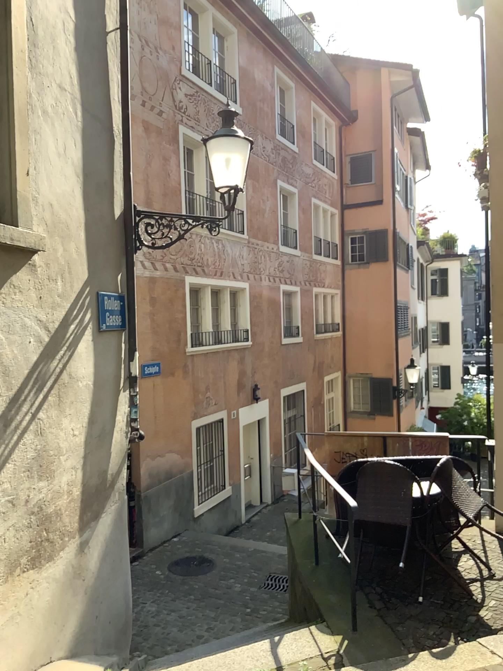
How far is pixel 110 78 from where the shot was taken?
4656 mm

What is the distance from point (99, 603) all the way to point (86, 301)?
2.47m

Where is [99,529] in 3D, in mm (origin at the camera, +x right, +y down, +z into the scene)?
(-1218, 1559, 4445)

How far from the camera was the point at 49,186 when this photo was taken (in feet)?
11.9

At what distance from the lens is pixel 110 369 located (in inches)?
180

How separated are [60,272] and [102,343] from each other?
32.9 inches

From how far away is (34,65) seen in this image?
138 inches

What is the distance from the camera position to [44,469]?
3551mm

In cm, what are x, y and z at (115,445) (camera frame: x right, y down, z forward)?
(-115, 94, 470)

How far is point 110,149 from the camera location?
4.61 metres

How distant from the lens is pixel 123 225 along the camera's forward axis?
15.7ft

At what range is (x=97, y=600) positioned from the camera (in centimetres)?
449

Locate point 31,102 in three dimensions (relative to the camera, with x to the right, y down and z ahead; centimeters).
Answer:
(-137, -143, 346)

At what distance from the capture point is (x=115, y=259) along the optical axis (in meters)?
4.66

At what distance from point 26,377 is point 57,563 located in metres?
1.32
